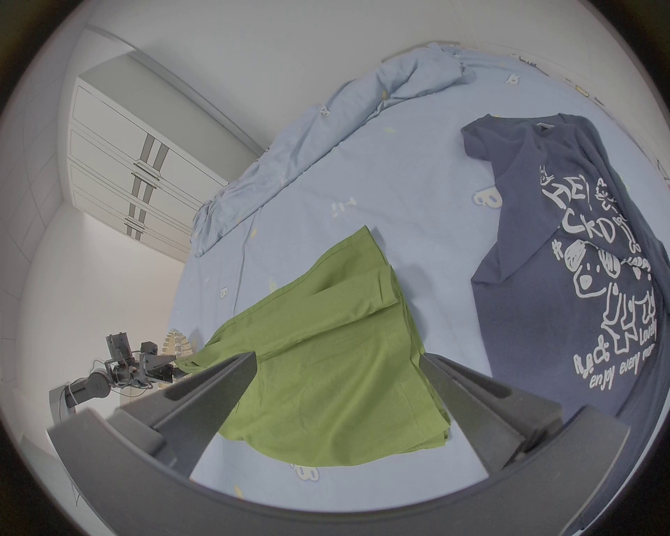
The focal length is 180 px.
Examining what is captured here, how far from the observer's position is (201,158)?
2.886 ft

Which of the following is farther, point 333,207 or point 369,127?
point 369,127

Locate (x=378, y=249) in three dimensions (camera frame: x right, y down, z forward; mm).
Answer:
(56, -24, 223)

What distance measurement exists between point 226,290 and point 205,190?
3.544 ft

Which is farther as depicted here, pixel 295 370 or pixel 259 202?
pixel 259 202

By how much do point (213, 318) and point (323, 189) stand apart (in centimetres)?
45.0

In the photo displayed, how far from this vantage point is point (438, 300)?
169 millimetres

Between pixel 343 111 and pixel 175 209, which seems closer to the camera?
pixel 343 111

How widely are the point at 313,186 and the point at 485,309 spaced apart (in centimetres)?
39.9

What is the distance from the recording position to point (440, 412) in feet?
0.366

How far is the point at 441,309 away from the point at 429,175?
19.4cm

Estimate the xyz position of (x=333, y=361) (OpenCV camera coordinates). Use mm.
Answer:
(0, 103, 187)

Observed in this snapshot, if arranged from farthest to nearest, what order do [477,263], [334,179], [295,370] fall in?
[334,179]
[295,370]
[477,263]

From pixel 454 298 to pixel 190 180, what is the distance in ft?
4.992

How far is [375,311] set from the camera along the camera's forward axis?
0.180 m

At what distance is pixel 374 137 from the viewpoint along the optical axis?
352mm

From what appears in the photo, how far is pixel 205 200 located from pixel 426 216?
1515 mm

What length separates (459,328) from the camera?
0.483 ft

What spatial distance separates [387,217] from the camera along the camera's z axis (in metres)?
0.246

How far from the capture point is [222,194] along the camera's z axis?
0.850 metres

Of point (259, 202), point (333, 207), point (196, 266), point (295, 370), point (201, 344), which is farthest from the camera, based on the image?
point (196, 266)

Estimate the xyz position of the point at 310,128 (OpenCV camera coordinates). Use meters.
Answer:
(-0.072, -0.418, 0.458)

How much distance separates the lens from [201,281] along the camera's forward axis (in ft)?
2.113
